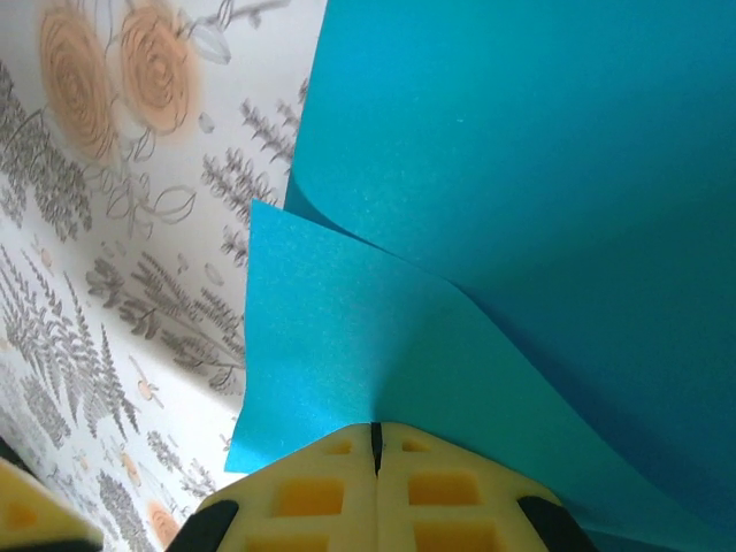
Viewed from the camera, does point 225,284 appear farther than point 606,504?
Yes

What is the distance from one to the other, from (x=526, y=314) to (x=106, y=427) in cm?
21.7

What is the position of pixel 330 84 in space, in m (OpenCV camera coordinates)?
(-0.007, -0.031, 0.072)

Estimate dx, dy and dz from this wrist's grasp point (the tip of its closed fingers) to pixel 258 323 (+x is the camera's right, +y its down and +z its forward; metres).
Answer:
(-0.027, -0.024, 0.011)

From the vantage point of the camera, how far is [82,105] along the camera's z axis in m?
0.126

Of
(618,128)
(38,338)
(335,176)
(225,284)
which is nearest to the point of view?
(618,128)

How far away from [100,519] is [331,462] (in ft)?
0.966

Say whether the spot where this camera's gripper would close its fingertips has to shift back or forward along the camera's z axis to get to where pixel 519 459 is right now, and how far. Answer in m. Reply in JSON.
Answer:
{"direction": "back", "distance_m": 0.020}

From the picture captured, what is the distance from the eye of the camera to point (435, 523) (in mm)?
58

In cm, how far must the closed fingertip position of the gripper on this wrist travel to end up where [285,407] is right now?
2.7

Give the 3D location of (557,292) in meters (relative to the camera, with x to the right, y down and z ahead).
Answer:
(0.026, 0.002, 0.062)

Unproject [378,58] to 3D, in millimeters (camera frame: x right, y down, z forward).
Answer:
(1, -32, 66)

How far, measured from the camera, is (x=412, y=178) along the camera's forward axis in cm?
7.0

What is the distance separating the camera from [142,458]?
19.4cm

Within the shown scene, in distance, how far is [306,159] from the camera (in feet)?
0.265

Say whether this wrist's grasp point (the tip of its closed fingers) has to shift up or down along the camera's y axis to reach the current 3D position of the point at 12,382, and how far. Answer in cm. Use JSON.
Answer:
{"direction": "down", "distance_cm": 3.9}

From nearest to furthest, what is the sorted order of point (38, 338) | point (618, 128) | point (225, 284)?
1. point (618, 128)
2. point (225, 284)
3. point (38, 338)

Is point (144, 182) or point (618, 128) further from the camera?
point (144, 182)

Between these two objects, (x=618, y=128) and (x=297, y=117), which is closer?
(x=618, y=128)

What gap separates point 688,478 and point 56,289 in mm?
220

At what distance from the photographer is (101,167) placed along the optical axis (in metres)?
0.131

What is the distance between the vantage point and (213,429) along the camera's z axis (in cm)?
14.2

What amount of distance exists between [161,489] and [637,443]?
19.5cm

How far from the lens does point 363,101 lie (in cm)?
7.0

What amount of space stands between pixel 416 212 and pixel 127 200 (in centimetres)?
9.6

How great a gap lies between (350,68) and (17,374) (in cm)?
33.0

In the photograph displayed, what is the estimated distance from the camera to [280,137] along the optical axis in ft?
0.277
